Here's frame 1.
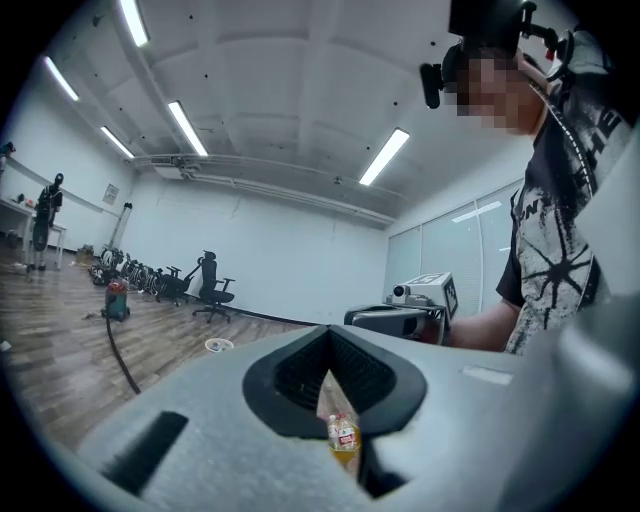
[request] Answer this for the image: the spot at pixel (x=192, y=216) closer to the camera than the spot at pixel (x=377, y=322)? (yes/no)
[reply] No
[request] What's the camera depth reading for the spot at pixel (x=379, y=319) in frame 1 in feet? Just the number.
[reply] 0.5
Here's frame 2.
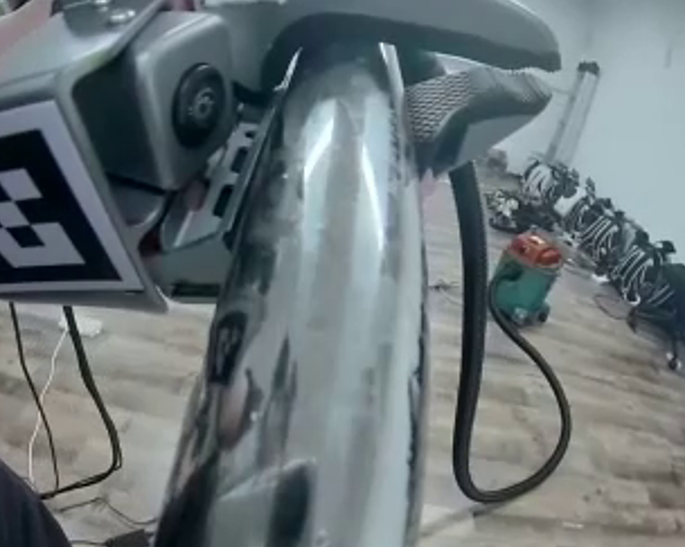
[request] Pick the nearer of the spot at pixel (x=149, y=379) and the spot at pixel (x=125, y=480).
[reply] spot at pixel (x=125, y=480)
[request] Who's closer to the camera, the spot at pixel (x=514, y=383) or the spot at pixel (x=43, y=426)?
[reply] spot at pixel (x=43, y=426)
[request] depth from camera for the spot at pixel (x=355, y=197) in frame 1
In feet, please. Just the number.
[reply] 11.2
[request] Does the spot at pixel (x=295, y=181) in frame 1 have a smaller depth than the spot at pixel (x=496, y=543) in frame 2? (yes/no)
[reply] No
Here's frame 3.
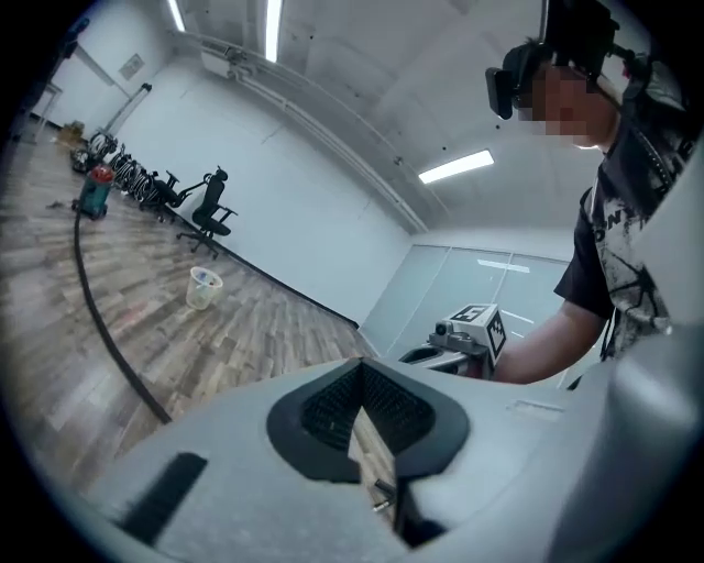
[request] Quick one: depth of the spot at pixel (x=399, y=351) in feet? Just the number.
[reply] 8.2
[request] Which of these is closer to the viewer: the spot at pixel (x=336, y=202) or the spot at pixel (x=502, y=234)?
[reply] spot at pixel (x=502, y=234)
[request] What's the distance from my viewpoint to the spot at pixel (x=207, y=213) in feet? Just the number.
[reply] 5.8
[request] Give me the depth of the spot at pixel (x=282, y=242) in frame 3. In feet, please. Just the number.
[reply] 9.3
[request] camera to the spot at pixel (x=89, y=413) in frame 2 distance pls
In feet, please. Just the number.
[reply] 2.8
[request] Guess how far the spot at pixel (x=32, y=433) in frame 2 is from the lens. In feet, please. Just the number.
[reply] 2.4
